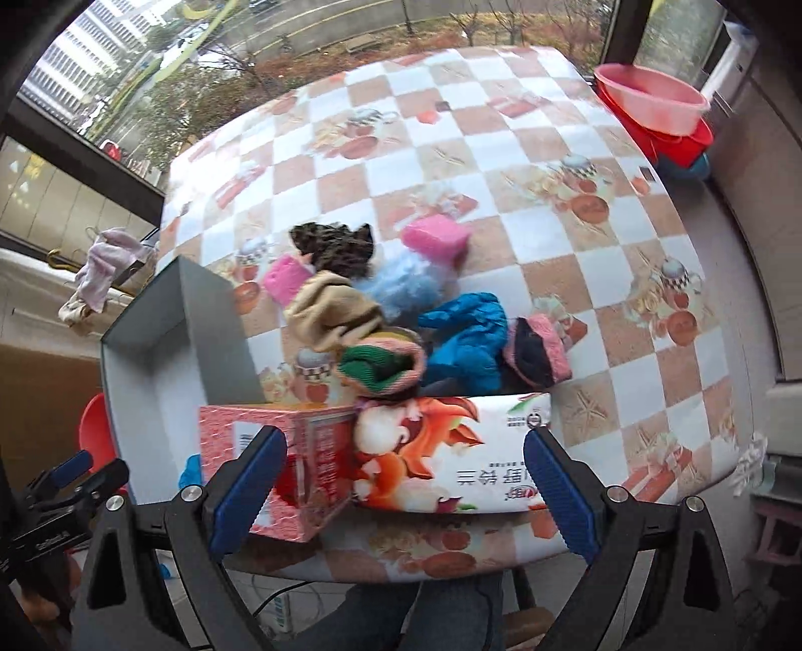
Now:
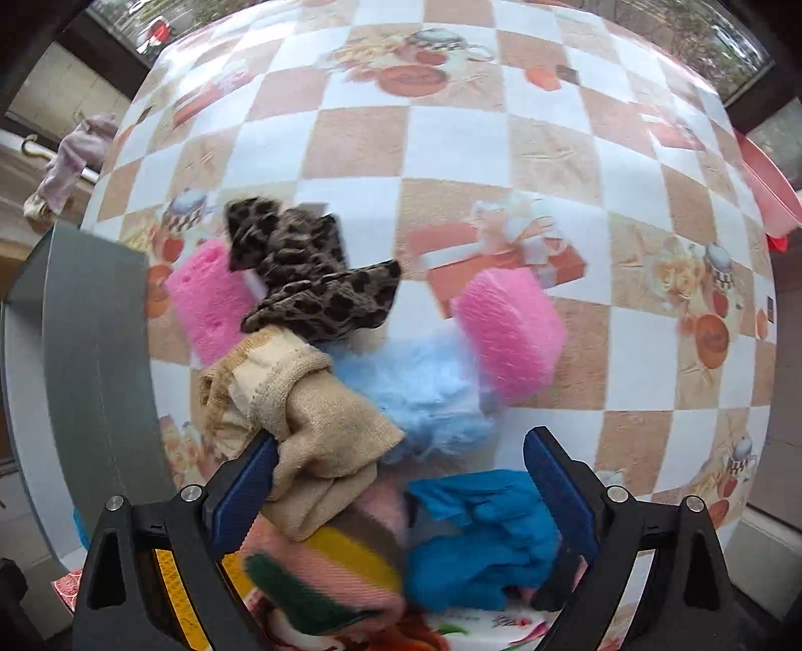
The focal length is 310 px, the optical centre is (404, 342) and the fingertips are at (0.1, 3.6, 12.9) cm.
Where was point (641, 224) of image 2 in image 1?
[506, 169]
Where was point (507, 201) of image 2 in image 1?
[425, 189]
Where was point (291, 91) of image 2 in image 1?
[294, 172]
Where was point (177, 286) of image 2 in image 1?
[267, 281]
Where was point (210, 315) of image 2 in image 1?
[293, 288]
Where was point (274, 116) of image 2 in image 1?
[290, 188]
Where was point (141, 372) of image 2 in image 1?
[242, 348]
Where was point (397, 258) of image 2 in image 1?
[380, 231]
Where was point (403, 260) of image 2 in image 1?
[383, 232]
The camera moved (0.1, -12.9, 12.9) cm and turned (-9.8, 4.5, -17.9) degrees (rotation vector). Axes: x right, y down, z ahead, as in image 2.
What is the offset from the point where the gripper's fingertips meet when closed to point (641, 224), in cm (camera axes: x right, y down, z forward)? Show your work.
Match in image 1: (506, 169)
Lens distortion: too large to triangulate
Depth by eye ~ 15.1 cm
Right of the camera ~ 15.9 cm
Down from the camera ~ -7.9 cm
Offset = (right, down, depth) - fingertips = (15.9, -7.9, 15.1) - (0.1, 3.6, 12.9) = (15.8, -11.5, 2.2) cm
Between the fingers? no
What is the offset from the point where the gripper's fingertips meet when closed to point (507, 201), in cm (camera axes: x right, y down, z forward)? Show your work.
Match in image 1: (425, 189)
Lens distortion: too large to triangulate
Depth by eye ~ 15.8 cm
Right of the camera ~ 5.9 cm
Down from the camera ~ -8.1 cm
Offset = (right, down, depth) - fingertips = (5.9, -8.1, 15.8) - (0.1, 3.6, 12.9) = (5.8, -11.7, 2.9) cm
Between the fingers? no
